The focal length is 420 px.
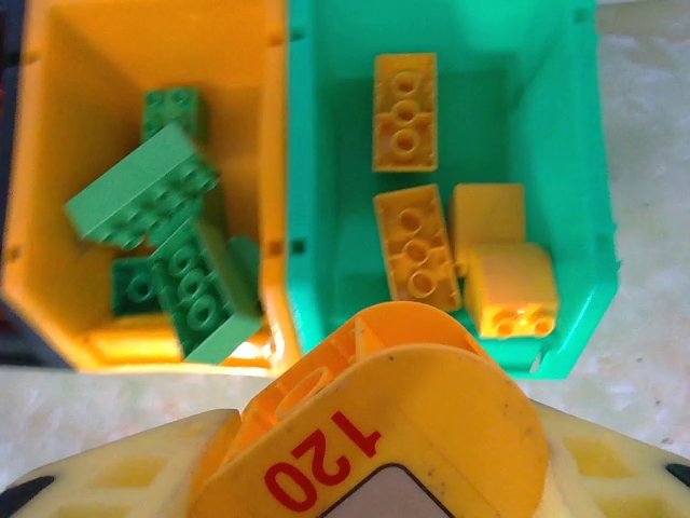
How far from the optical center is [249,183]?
0.810 ft

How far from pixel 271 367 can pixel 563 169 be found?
0.156 meters

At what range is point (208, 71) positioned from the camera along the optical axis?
239 mm

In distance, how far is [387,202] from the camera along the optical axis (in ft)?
0.706

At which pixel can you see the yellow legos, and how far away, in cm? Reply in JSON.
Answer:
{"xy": [404, 113], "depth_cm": 22.2}

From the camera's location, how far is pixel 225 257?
0.651 feet

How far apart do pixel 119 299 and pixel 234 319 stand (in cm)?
9.6

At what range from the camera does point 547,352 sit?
0.588ft

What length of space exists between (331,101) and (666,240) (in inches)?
7.58

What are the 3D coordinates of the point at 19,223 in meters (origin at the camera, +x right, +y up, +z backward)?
(-0.140, 0.015, -0.177)

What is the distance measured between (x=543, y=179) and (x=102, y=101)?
227mm

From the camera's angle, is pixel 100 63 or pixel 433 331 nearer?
pixel 433 331

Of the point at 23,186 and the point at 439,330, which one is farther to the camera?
the point at 23,186

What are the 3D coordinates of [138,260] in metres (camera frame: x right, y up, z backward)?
(-0.113, 0.000, -0.225)

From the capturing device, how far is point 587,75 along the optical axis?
0.520ft

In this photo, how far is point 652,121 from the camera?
22.9 cm

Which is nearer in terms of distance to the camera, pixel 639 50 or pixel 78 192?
pixel 78 192

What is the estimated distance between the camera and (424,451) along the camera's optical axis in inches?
2.37
